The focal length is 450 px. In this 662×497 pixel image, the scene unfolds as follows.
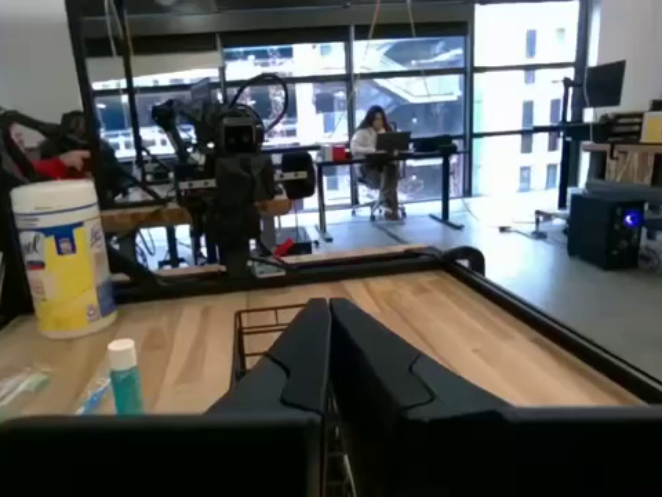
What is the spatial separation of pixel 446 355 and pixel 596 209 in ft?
9.968

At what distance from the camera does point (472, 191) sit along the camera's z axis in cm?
493.1

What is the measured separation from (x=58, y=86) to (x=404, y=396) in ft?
13.025

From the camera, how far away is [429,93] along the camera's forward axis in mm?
4630

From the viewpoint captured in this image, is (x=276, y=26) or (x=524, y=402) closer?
(x=524, y=402)

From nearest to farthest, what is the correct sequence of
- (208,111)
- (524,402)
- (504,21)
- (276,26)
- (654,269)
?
(524,402) < (208,111) < (654,269) < (276,26) < (504,21)

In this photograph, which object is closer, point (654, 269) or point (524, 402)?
point (524, 402)

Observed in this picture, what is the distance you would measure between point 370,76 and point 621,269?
2.762 meters

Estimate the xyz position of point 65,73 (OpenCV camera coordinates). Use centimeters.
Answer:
(-200.2, -131.7, 319.7)

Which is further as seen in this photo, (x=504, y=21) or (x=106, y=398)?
(x=504, y=21)

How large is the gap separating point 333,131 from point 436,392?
4539 mm

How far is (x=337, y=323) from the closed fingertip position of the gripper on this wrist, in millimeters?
18

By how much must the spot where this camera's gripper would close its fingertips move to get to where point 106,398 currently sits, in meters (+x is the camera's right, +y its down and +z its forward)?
(-0.236, 0.140, 0.342)

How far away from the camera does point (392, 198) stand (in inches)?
165.43

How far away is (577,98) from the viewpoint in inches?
146.85

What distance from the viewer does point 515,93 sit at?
4755mm

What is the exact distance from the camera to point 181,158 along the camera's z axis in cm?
55.4

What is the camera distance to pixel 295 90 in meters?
4.295

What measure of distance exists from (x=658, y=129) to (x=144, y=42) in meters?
3.921

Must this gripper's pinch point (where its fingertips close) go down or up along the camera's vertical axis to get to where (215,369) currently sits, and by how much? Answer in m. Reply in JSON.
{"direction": "down", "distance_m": 0.121}

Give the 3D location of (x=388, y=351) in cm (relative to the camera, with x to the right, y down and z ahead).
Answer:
(1.0, 1.7, 7.8)

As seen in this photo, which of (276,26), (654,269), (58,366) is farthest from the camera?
(276,26)

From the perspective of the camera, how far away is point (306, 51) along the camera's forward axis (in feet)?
13.913

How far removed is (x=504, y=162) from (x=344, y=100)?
1.828 metres

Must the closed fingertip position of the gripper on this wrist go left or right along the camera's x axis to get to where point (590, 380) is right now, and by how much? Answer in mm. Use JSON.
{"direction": "right", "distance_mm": 255}

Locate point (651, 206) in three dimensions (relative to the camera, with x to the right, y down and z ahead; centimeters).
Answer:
(207.3, -27.3, 308.0)

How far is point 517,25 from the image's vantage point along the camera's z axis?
4.590m
